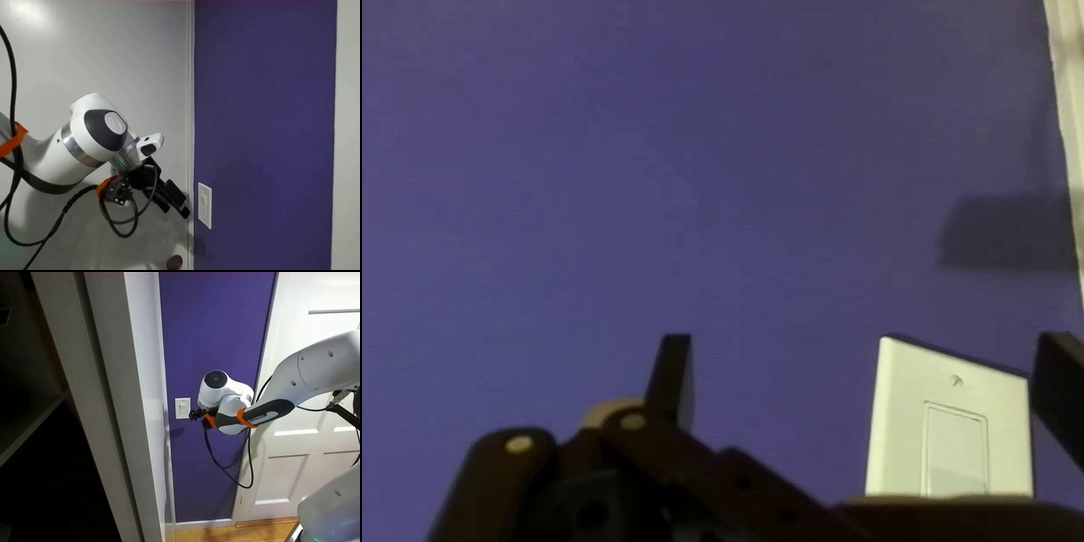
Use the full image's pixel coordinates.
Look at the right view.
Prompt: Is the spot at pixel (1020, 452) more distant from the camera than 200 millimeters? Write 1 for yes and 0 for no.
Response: 1

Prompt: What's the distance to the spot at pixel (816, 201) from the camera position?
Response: About 348 millimeters

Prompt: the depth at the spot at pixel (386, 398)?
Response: About 262 millimeters

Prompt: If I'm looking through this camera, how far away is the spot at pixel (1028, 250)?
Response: About 356 millimeters

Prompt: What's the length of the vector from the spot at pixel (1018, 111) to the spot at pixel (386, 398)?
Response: About 397 millimeters

